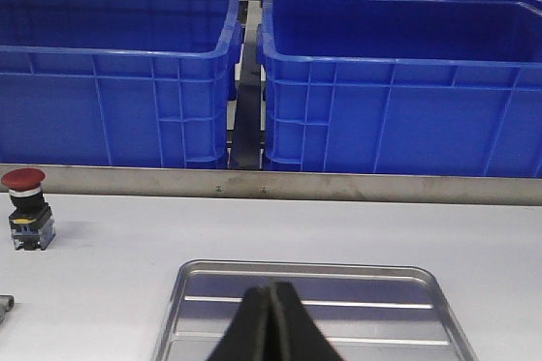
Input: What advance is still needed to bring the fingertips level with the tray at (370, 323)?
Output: The fingertips would draw level with the tray at (370, 323) after a forward move of 23.4 centimeters.
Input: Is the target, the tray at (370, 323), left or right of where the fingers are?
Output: To center on the tray at (370, 323), the arm must translate right.
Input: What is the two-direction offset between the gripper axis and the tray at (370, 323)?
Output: To center the tray at (370, 323) on the tool axis, the gripper moves 8.6 centimeters right and 16.9 centimeters down.
